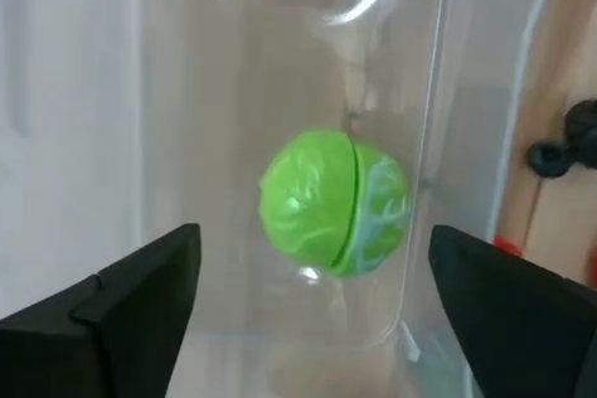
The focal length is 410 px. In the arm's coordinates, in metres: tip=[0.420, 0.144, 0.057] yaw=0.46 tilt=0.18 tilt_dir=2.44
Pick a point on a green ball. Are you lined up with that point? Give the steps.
Green ball: at (331, 202)
Spot straight below the gripper: (324, 226)
Gap right in the image ≈ 0.002 m
Gap up in the image ≈ 0.008 m
Image right, in the arm's axes = (cos(yaw), sin(yaw)) = (cos(0.46), sin(0.46)) = (0.896, 0.444)
Image up, in the arm's axes = (-sin(yaw), cos(yaw)) = (-0.444, 0.896)
Move = gap right × image right + gap up × image up = 0.002 × (0.896, 0.444) + 0.008 × (-0.444, 0.896) = (-0.002, 0.008) m
Goal = tip + move = (0.420, 0.144) + (-0.002, 0.008) = (0.418, 0.152) m
Length of the move = √((-0.002)² + 0.008²) = 0.008 m
Lined up (within 0.02 m)? 0.008 < 0.02, so yes
